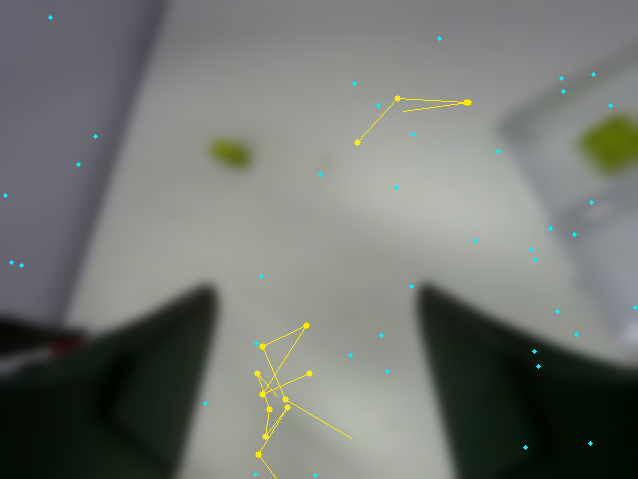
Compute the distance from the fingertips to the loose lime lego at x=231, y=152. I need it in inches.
15.5
